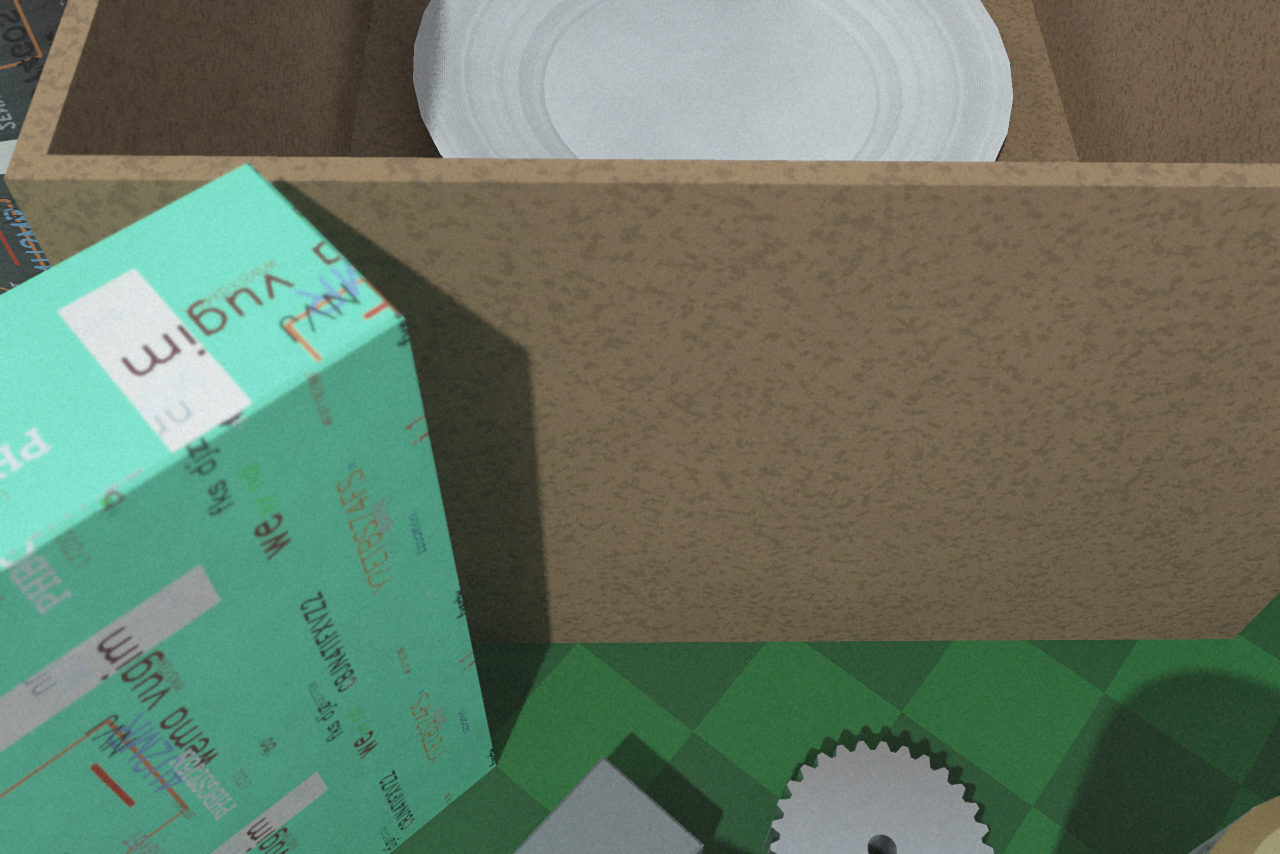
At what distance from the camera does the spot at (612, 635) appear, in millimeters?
330 mm
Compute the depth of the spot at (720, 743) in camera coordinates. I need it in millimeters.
319 mm
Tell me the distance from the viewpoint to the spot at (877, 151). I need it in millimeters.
426 mm
